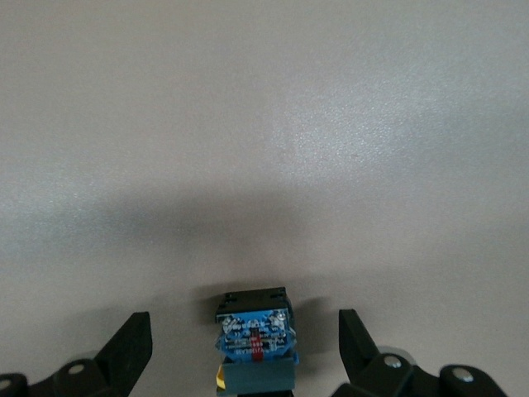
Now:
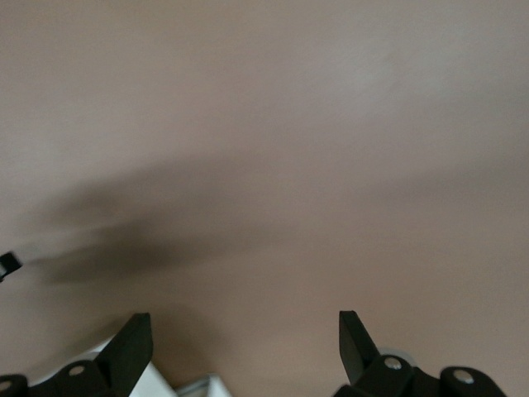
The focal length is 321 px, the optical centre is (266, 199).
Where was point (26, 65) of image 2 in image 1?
out of view
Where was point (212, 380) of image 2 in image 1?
out of view
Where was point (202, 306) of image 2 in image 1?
out of view
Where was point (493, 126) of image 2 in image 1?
[518, 256]
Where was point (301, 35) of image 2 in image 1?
[39, 59]
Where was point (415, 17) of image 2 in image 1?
[298, 13]
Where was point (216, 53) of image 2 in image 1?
out of view
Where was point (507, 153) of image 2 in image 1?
out of view
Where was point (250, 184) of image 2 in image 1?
out of view
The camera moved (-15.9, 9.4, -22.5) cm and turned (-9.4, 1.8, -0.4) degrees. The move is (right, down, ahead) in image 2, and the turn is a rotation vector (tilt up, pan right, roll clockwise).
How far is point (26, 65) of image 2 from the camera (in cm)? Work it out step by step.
In image 1: out of view, so can't triangulate
Estimated depth ≈ 37.3 cm
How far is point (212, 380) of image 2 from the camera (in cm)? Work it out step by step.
In image 1: out of view, so can't triangulate
Estimated depth ≈ 46.1 cm
